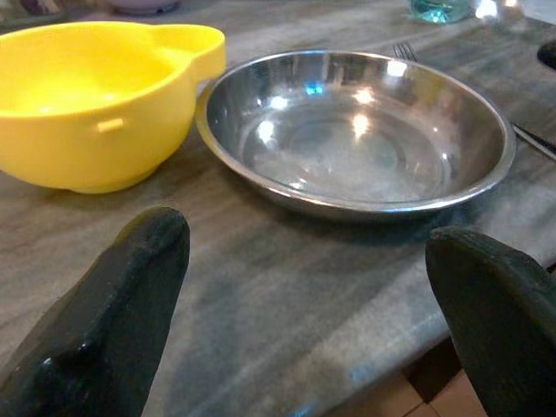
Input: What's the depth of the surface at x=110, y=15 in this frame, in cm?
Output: Around 38.8 centimetres
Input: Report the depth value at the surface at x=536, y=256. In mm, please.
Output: Around 168 millimetres
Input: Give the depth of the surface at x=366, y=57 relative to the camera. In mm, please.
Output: Around 246 millimetres
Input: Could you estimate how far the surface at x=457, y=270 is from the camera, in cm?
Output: Around 8.5 centimetres
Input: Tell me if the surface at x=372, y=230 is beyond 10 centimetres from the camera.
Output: Yes
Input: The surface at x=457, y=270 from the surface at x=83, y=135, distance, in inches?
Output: Around 5.3 inches
